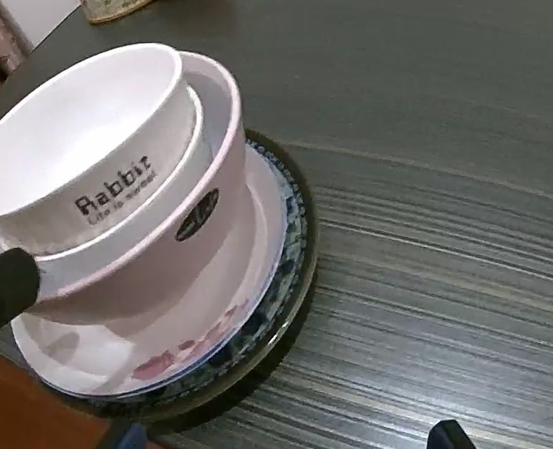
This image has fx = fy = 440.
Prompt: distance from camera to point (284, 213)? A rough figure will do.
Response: It's about 0.22 meters away.

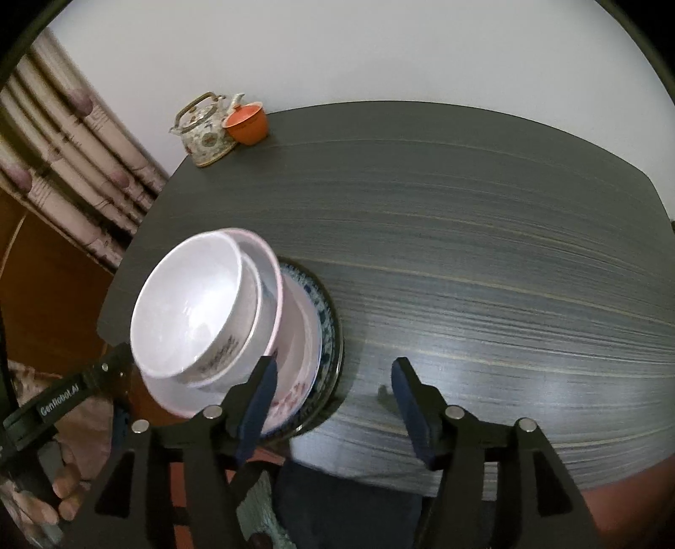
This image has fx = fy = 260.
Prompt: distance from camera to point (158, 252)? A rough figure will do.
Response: It's about 0.38 meters away.

